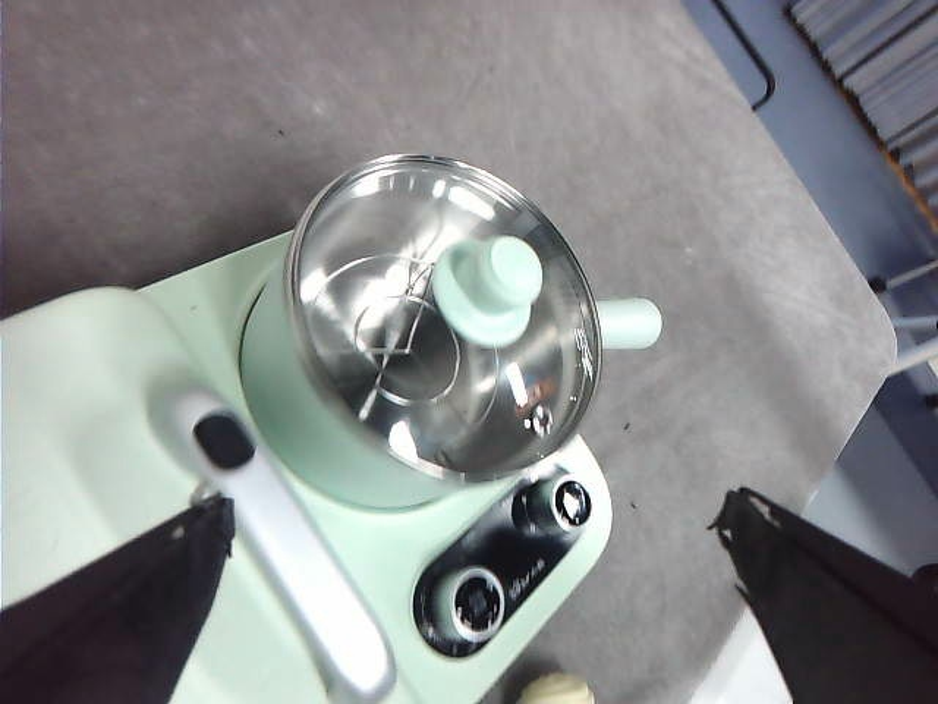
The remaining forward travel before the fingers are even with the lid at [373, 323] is 20.3 cm.
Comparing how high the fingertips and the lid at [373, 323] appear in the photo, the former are lower.
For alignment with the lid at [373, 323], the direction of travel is left.
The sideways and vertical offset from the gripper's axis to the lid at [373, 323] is 5.3 cm left and 2.9 cm down.
